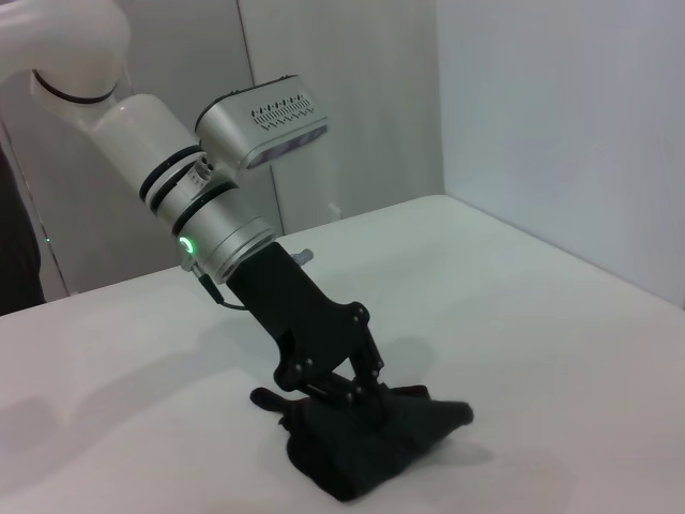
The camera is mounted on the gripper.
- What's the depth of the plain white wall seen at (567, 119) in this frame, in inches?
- 25.1 inches
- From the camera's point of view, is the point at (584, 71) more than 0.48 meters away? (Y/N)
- Y
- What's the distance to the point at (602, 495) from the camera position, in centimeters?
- 40.3 centimeters
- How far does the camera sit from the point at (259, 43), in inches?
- 76.8 inches
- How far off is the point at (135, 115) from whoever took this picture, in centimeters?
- 43.0 centimeters
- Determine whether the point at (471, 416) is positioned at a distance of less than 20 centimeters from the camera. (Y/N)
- N
